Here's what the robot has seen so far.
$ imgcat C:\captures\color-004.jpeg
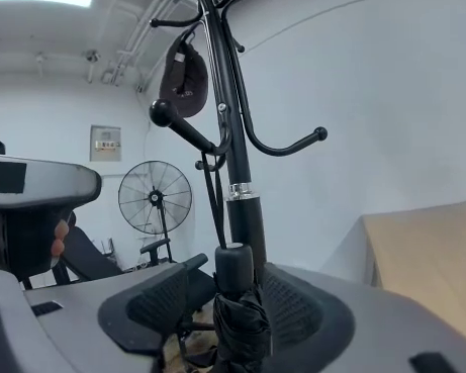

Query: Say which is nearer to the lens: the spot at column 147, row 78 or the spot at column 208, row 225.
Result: Looks like the spot at column 208, row 225.
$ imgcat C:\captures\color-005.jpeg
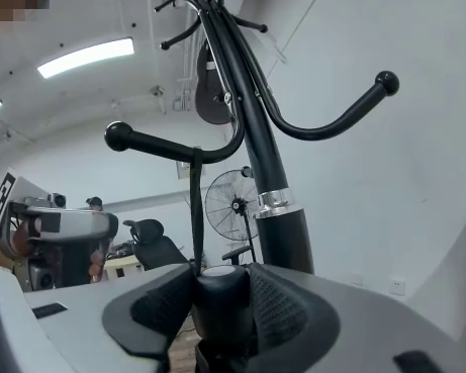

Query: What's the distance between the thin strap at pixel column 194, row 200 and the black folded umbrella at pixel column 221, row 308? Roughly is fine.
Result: Roughly 8 centimeters in a straight line.
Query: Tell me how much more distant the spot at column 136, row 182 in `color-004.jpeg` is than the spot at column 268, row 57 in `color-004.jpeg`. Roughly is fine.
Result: Around 48 centimeters, I think.
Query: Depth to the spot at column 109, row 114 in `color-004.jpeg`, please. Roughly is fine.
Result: It's roughly 194 centimeters from the lens.
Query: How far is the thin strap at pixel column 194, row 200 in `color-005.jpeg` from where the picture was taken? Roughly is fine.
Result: Somewhere near 10 centimeters.
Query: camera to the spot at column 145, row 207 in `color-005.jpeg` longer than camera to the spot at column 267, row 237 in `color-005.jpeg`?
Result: yes
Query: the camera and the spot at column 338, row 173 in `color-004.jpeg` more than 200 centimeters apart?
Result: no
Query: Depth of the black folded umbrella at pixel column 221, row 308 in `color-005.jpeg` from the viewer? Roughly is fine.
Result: Looks like 9 centimeters.
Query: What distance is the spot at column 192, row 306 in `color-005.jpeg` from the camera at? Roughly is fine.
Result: Roughly 9 centimeters.
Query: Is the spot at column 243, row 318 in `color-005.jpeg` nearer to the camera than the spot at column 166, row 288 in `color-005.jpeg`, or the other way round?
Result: Closer: the spot at column 166, row 288 in `color-005.jpeg`
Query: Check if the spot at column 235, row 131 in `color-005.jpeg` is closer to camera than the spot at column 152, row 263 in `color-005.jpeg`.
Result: yes
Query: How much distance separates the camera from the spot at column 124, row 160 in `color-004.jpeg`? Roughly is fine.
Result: It's roughly 208 centimeters from the lens.
